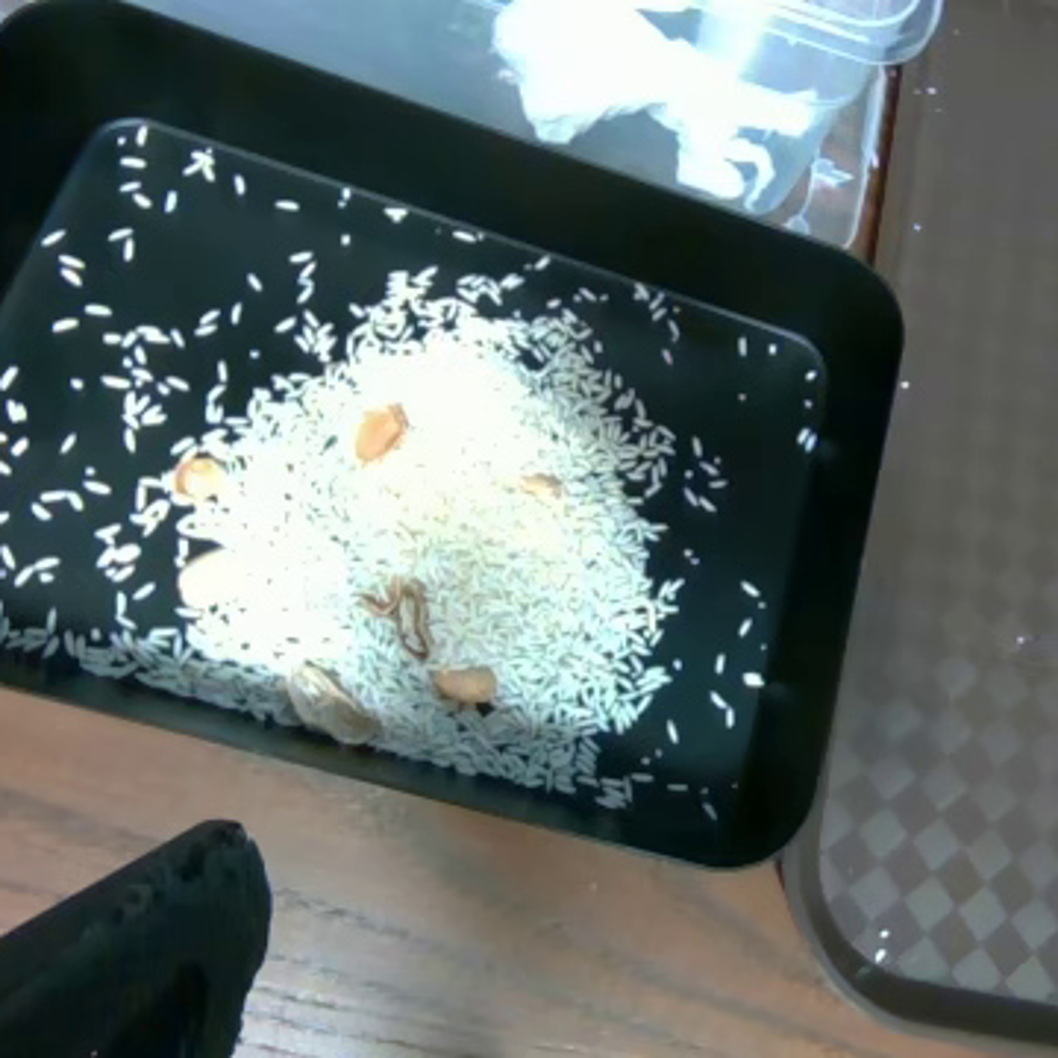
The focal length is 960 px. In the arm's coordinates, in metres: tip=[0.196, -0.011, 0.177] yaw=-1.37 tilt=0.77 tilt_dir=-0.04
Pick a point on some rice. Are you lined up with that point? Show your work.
Rice: at (462, 559)
Spot straight below the gripper: (529, 830)
Offset right in the image ≈ -0.022 m
Offset up in the image ≈ 0.077 m
Image right, in the arm's axes = (cos(yaw), sin(yaw)) = (cos(-1.37), sin(-1.37)) = (0.199, -0.980)
Image up, in the arm's axes = (-sin(yaw), cos(yaw)) = (0.980, 0.199)
Move = offset right * image right + offset up * image up = -0.022 * (0.199, -0.980) + 0.077 * (0.980, 0.199) = (0.071, 0.037) m
Target = tip + move = (0.196, -0.011) + (0.071, 0.037) = (0.267, 0.026) m
Distance to move = sqrt(0.071^2 + 0.037^2) = 0.080 m
Lined up (within 0.02 m)? 0.080 >= 0.02, so no
